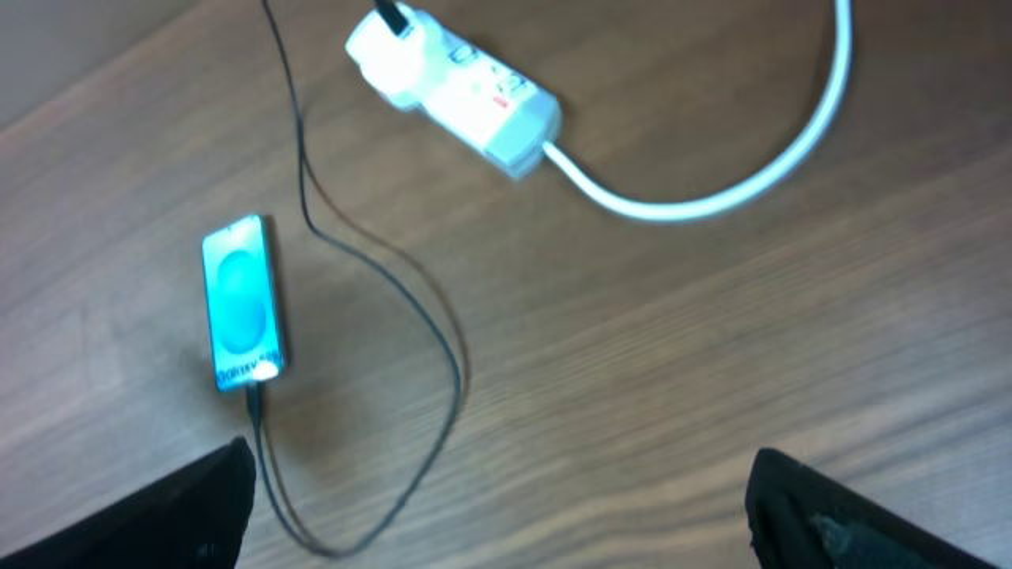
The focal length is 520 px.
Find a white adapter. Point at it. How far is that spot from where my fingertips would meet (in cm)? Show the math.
Where the fingertips would meet: at (499, 471), depth ≈ 9.5 cm
White adapter: at (427, 70), depth ≈ 40.0 cm
Forward = object depth - fingertip depth = 40.0 - 9.5 = 30.5 cm
Right of the fingertips ≈ -5.7 cm
Down from the fingertips ≈ -20.1 cm
Straight-line distance = √(forward² + right² + down²) = √(30.5² + (-5.7)² + (-20.1)²) = 37.0 cm
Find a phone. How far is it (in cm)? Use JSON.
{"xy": [247, 353], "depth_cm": 42.4}
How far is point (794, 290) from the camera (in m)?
0.33
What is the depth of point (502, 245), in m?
0.40
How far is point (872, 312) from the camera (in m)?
0.32
